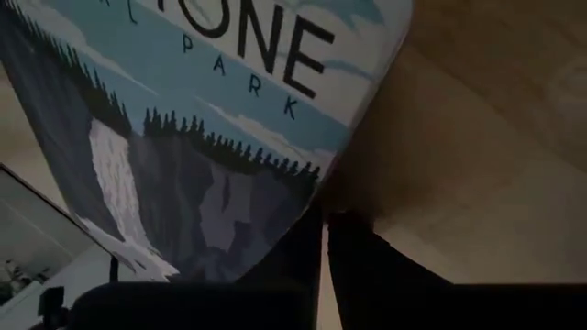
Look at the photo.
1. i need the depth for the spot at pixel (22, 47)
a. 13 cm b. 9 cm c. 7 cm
a
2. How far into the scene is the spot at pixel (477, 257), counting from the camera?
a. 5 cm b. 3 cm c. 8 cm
c
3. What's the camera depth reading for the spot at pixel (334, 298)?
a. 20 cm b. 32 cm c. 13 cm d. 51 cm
c
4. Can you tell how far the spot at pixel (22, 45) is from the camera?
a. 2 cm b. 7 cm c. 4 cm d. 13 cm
d
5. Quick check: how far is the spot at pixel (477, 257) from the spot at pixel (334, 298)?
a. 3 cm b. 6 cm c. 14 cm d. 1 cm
b
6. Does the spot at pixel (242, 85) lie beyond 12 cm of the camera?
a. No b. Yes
a
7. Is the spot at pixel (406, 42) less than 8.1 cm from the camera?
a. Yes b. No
a
